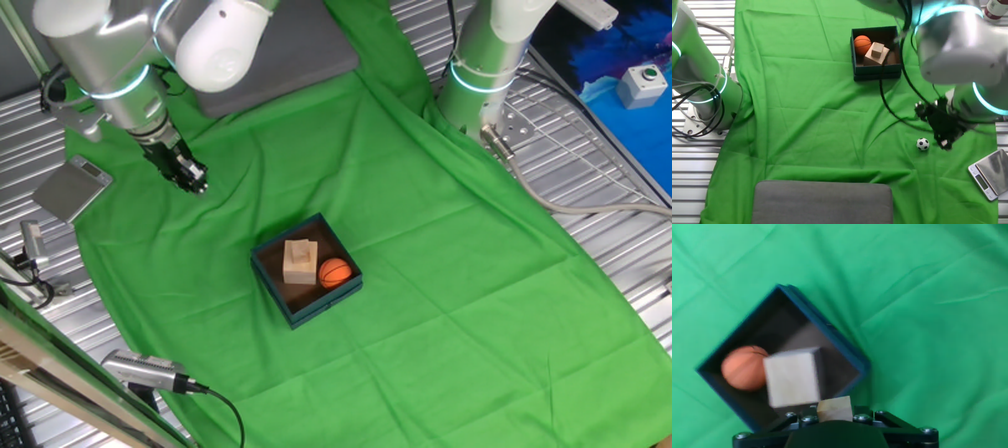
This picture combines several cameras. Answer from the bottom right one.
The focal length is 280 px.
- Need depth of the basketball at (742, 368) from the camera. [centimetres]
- 34cm
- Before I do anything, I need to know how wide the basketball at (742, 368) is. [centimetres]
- 6cm
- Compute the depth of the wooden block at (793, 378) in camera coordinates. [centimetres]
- 33cm
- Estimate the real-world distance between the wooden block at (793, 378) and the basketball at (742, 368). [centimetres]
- 6cm
